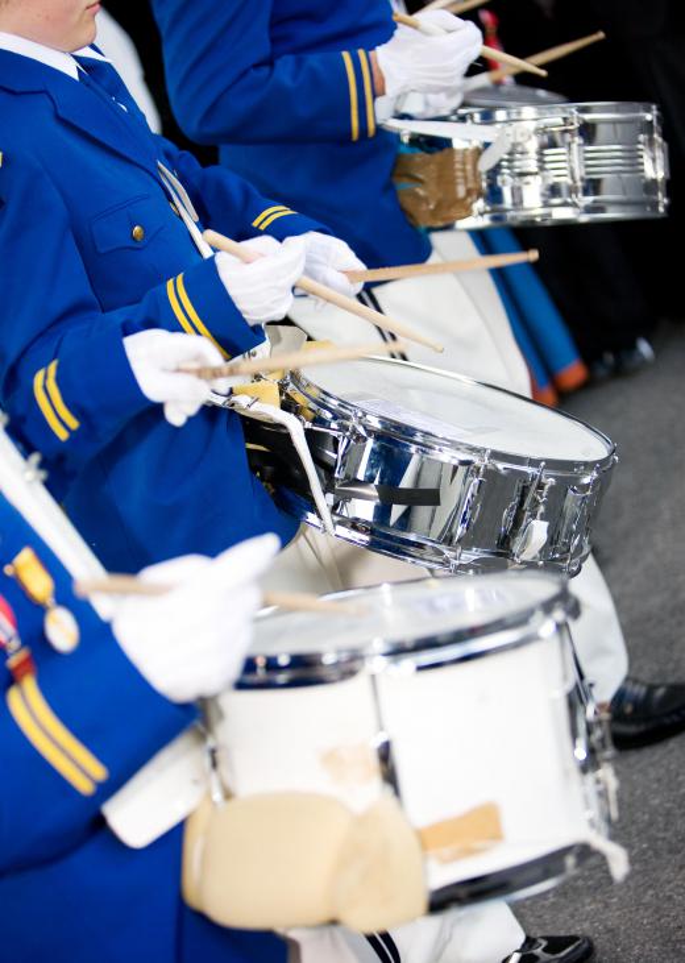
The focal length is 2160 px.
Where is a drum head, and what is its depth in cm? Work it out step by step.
Pixel: (405, 625)
Edge pixels: (249, 656), (568, 593)
Size in the image = √((568 - 249)² + (656 - 593)²) = 325 px
Physical size ≈ 31.0 cm
Depth = focal length · physical size / size in the image = 2160 · 31.0 / 325 = 206.0 cm
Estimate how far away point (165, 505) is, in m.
2.536
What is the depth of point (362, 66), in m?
3.171
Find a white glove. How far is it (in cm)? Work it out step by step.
Pixel: (195, 619)
Edge pixels: (146, 679), (266, 535)
Size in the image = √((266 - 146)² + (679 - 535)²) = 187 px
Physical size ≈ 17.0 cm
Depth = focal length · physical size / size in the image = 2160 · 17.0 / 187 = 196.4 cm
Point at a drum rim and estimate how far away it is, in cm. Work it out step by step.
Pixel: (441, 441)
Edge pixels: (286, 386), (613, 460)
Size in the image = √((613 - 286)² + (460 - 386)²) = 335 px
Physical size ≈ 38.5 cm
Depth = focal length · physical size / size in the image = 2160 · 38.5 / 335 = 248.2 cm
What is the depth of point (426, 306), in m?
3.439
